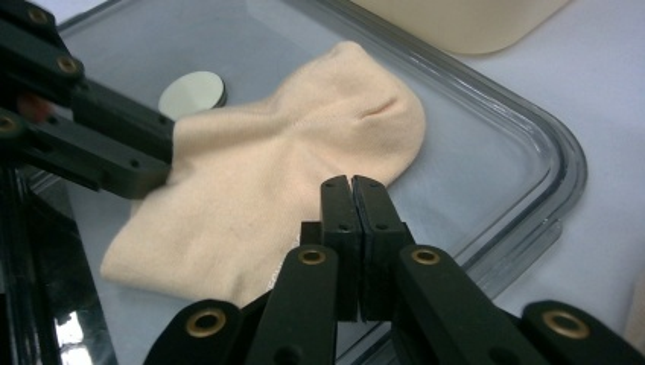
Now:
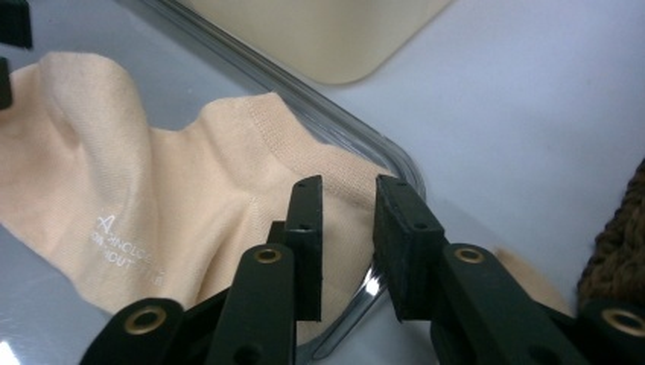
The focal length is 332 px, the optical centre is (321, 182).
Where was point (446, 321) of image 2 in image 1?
on the gripper
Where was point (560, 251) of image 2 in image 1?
out of view
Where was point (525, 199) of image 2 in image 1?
out of view
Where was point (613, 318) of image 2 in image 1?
on the gripper
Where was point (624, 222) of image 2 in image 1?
out of view
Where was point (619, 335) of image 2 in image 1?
on the gripper
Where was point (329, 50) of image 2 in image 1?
[480, 15]
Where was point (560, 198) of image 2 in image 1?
out of view
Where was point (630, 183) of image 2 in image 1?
out of view
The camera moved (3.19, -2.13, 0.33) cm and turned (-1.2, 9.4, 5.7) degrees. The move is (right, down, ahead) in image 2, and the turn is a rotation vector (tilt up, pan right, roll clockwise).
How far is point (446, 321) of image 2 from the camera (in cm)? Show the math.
Match in image 1: it moves with the camera, so can't triangulate
Depth ≈ 6.9 cm
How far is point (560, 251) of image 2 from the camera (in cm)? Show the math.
Match in image 1: out of view, so can't triangulate
Depth ≈ 11.2 cm
